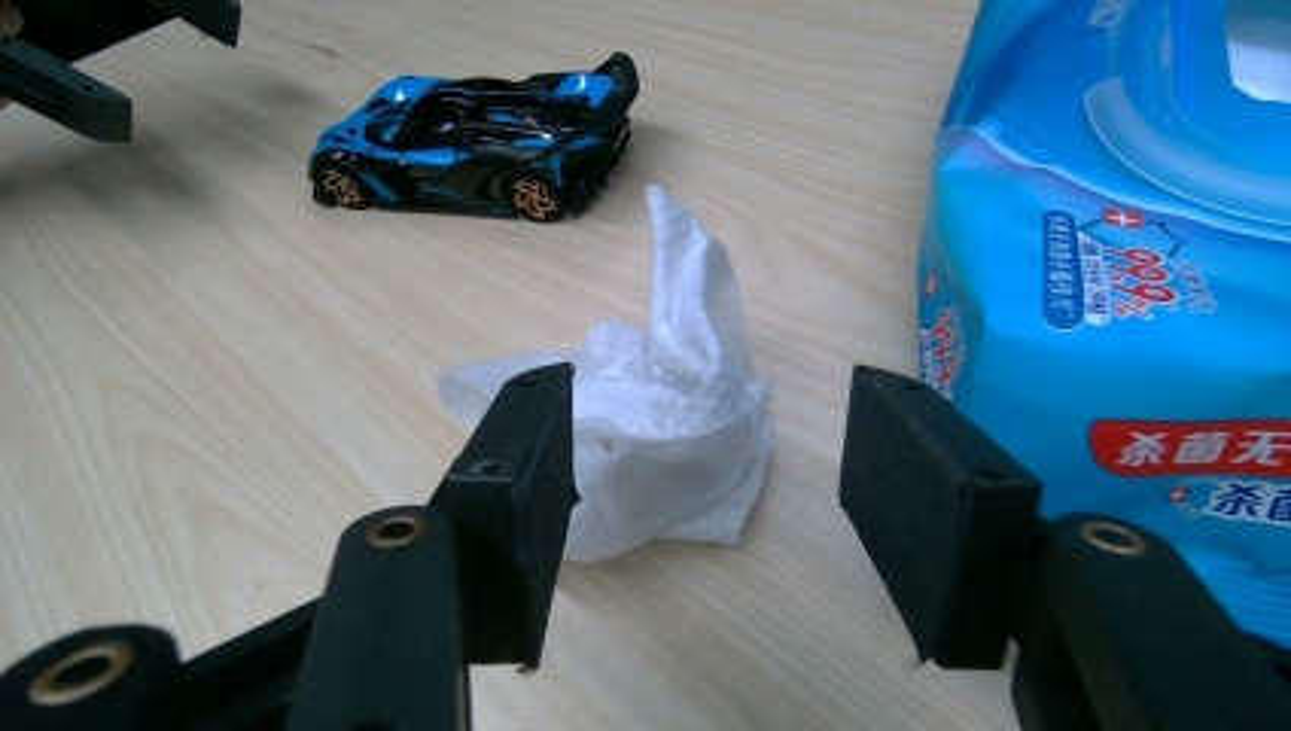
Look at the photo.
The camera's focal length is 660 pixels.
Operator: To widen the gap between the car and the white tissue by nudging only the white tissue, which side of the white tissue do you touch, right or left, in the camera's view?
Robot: left
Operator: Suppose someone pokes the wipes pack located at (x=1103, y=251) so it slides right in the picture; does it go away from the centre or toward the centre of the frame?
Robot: away from the centre
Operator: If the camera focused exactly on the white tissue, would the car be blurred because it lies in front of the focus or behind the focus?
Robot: behind the focus
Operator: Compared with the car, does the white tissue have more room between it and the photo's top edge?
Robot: yes
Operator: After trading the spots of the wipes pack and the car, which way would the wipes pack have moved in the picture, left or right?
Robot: left
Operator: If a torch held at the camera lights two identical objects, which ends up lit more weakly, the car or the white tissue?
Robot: the car
